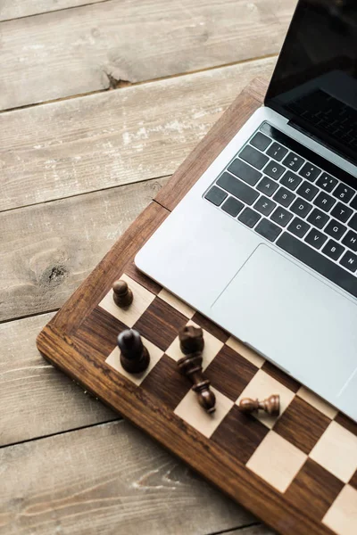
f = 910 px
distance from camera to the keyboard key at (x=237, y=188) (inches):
34
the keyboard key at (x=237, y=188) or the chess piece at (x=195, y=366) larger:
chess piece
